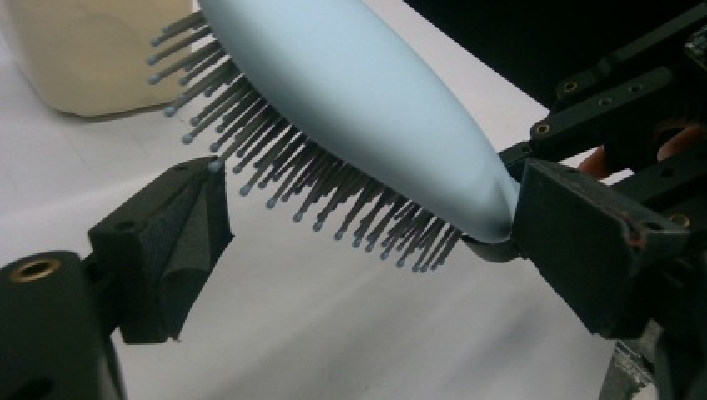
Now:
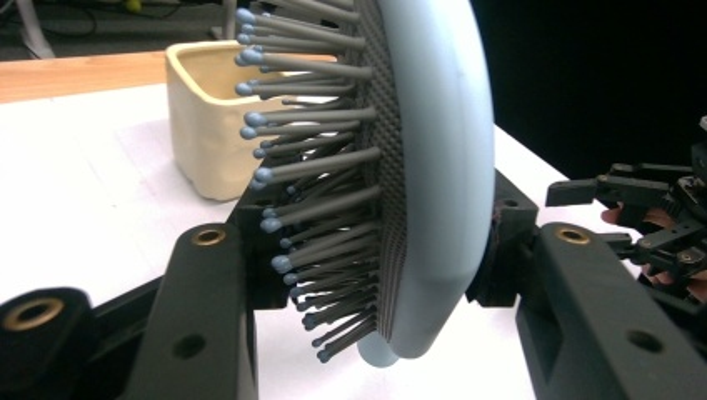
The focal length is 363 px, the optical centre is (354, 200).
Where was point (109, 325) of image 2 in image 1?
on the gripper
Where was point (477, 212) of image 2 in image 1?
moved
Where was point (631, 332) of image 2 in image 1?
on the gripper
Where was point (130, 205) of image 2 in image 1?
out of view
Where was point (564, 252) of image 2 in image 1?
moved
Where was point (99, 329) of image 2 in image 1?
on the gripper
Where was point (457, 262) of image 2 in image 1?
moved
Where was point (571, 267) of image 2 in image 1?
moved
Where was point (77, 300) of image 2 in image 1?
on the gripper
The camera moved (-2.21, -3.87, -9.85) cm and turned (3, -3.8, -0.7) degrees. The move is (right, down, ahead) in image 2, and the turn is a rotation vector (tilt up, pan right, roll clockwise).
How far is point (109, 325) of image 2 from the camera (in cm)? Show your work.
In image 1: it moves with the camera, so can't triangulate
Estimated depth ≈ 6.8 cm
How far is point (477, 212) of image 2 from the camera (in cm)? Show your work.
In image 1: it moved, so can't triangulate
Estimated depth ≈ 6.4 cm
